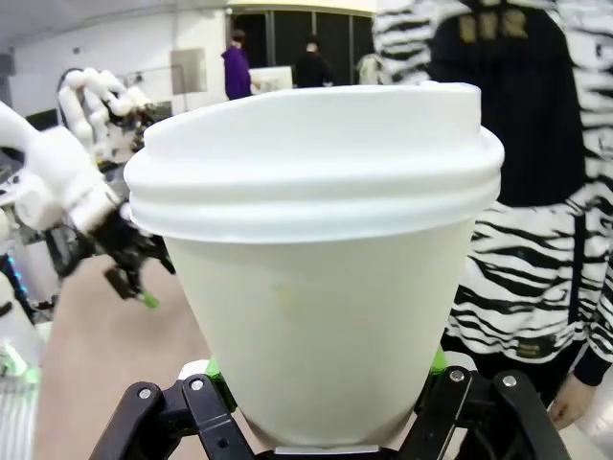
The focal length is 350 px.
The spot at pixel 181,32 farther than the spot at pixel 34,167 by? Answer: ~462.0 cm
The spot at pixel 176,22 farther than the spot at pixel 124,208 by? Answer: ~444.8 cm
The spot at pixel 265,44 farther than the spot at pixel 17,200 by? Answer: ~507.7 cm
